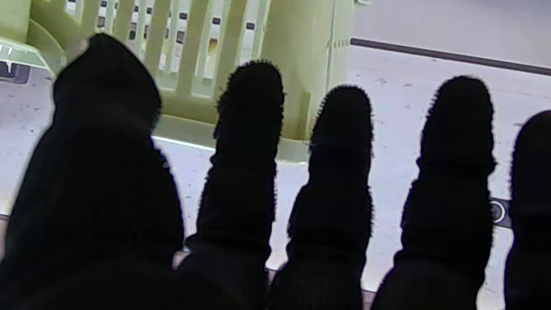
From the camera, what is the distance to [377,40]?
54.8cm

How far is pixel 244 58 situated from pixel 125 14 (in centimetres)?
7.0

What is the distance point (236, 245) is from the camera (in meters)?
0.109

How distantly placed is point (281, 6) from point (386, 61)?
357 mm

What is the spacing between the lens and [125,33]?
24.1cm

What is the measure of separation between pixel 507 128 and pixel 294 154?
41.7 cm

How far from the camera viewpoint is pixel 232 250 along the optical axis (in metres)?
0.108

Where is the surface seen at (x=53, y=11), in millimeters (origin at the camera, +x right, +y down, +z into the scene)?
(-122, -80, 251)

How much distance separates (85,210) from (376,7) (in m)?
0.536

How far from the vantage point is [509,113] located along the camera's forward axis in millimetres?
522

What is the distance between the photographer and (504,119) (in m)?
0.524

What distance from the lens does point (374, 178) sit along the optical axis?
57.0cm

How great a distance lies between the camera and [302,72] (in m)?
0.229

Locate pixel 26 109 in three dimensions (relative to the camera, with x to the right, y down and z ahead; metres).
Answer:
(-0.355, -0.067, 0.672)

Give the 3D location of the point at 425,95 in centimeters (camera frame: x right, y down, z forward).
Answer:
(19.3, -7.6, 54.2)

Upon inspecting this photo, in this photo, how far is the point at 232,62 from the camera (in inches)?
8.98
